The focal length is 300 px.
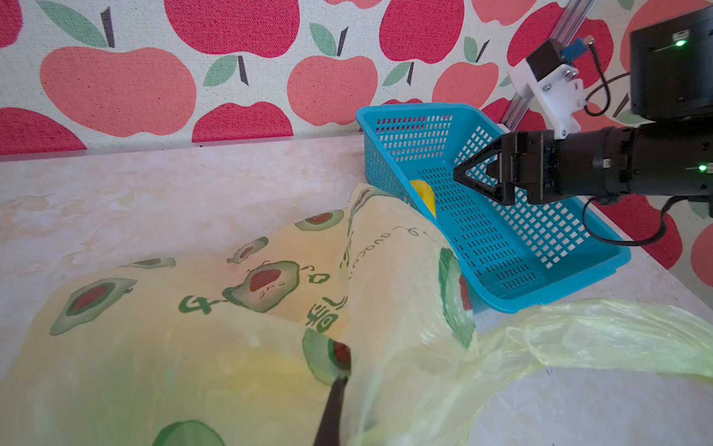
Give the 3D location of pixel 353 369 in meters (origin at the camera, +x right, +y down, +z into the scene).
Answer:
(-0.001, 0.043, 0.095)

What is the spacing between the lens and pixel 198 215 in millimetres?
409

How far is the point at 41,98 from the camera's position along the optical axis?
1.307 ft

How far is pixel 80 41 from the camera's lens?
37.8 centimetres

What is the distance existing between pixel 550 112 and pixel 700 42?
0.434 ft

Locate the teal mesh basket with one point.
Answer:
[553,293]

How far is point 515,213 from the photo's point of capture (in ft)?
1.66

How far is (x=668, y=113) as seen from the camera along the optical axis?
199 millimetres

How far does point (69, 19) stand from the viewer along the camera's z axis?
360 mm

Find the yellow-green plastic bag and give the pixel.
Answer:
(203, 331)

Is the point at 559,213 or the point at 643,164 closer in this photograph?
the point at 643,164

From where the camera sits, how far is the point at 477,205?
55.0cm

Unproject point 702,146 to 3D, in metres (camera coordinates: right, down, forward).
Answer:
(0.225, -0.047, 0.202)

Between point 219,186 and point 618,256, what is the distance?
1.771ft

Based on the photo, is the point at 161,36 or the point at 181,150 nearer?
the point at 161,36

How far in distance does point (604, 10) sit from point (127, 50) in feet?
2.88

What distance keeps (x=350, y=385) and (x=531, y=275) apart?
469 millimetres

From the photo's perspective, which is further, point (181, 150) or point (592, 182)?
point (181, 150)

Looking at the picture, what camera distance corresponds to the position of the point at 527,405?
343mm
